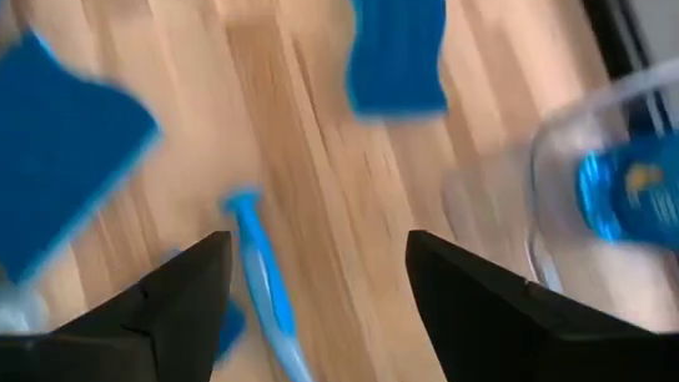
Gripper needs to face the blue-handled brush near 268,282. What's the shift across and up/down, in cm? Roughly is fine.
Left: 2 cm, down: 10 cm.
